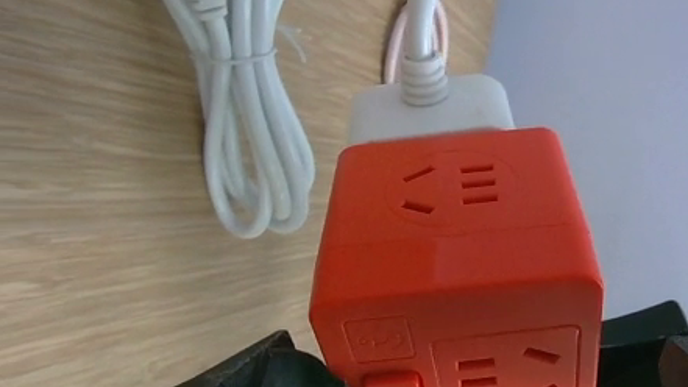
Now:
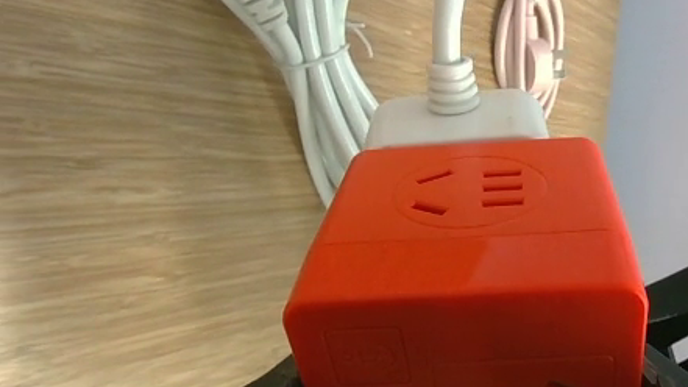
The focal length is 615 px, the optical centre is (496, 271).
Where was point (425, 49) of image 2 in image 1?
[323, 55]
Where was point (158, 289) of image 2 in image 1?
[32, 297]
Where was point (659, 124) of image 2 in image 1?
hidden
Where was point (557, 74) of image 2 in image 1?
hidden
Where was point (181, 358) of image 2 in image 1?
[51, 374]
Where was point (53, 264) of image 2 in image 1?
out of view
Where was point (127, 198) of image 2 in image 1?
[5, 194]
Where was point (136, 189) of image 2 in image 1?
[17, 183]
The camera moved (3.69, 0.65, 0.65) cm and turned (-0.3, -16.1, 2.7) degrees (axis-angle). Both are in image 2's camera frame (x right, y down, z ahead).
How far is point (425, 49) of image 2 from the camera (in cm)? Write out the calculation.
Same point in image 1: (323, 55)
Lens distortion: small
Without the rotation = (323, 55) rotated by (0.3, 16.1, -2.7) degrees = (490, 64)
Parallax in x = 490 - 425 = 65 px
Pixels from centre = 490 - 496 = -6 px
Depth = (focal length * move right - pixels from centre * move ahead) / parallax = (615 * 3.69 - (-6) * 0.65) / 65 = (2269.35 - (-3.9)) / 65 = 2273.25 / 65 = 35.0 cm
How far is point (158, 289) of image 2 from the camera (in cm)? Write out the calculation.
Same point in image 1: (32, 297)
Lens distortion: too large to triangulate
Depth ≈ 23.6 cm
